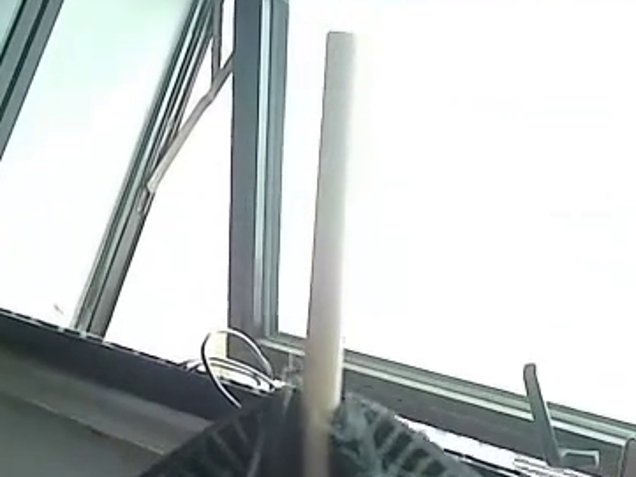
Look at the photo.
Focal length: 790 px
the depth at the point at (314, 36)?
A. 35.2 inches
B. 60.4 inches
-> A
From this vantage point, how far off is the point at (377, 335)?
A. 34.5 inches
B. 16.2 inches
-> A
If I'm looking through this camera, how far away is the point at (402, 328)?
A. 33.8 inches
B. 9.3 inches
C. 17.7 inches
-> A
